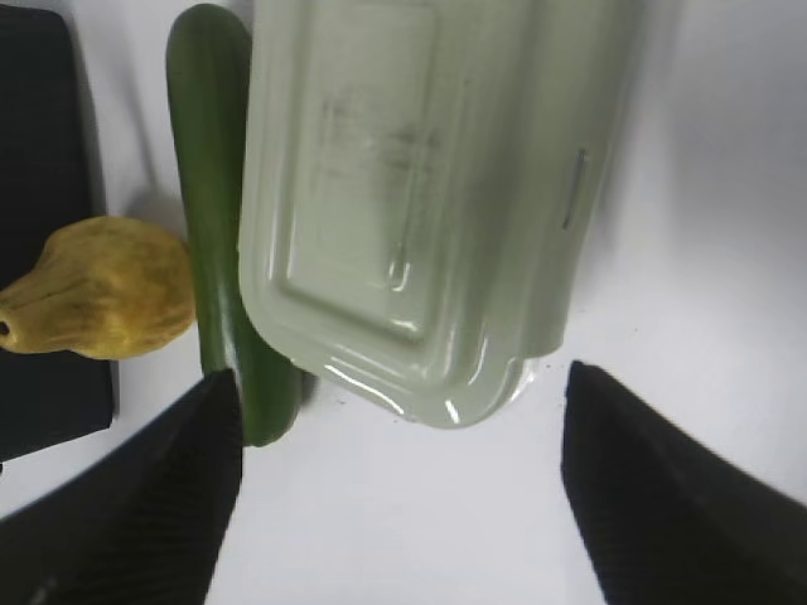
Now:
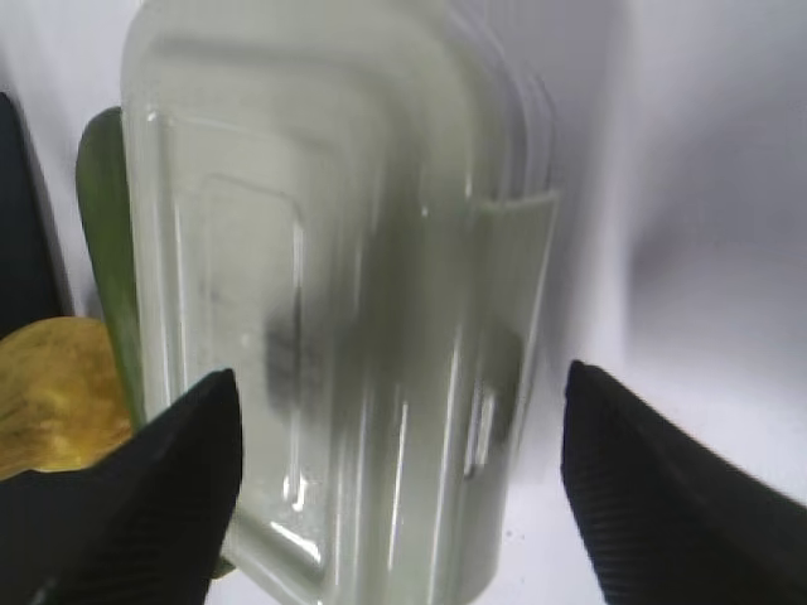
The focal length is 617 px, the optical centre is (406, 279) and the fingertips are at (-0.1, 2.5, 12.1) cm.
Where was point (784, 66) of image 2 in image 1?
out of view
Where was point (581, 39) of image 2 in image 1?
out of view
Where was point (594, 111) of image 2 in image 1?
out of view
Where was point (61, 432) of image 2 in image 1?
[116, 310]
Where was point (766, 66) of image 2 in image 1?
out of view
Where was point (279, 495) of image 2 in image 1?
[381, 280]
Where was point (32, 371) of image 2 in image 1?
[90, 254]
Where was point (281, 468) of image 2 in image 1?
[387, 254]
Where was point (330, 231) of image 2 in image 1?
[472, 24]
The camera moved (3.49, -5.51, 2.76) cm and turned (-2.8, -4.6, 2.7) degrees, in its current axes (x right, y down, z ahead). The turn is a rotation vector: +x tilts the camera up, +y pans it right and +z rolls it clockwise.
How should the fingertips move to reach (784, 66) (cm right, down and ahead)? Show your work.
Match in image 1: out of view, so can't triangulate
Depth by eye ≈ 11.5 cm
Right of the camera = (x − centre x) × depth ÷ focal length = (784 − 406) × 11.5 ÷ 617 = 7.0 cm
Down from the camera = (y − centre y) × depth ÷ focal length = (66 − 279) × 11.5 ÷ 617 = -4.0 cm
Offset = (right, down, depth) − fingertips = (7.0, -4.0, 11.5) − (-0.1, 2.5, 12.1) = (7.1, -6.5, -0.6) cm
Between the fingers? no
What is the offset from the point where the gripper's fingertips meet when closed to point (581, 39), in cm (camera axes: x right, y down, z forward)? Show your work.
Match in image 1: out of view, so can't triangulate
Depth by eye ≈ 13.7 cm
Right of the camera = (x − centre x) × depth ÷ focal length = (581 − 406) × 13.7 ÷ 617 = 3.9 cm
Down from the camera = (y − centre y) × depth ÷ focal length = (39 − 279) × 13.7 ÷ 617 = -5.3 cm
Offset = (right, down, depth) − fingertips = (3.9, -5.3, 13.7) − (-0.1, 2.5, 12.1) = (4.0, -7.8, 1.6) cm
Between the fingers? no
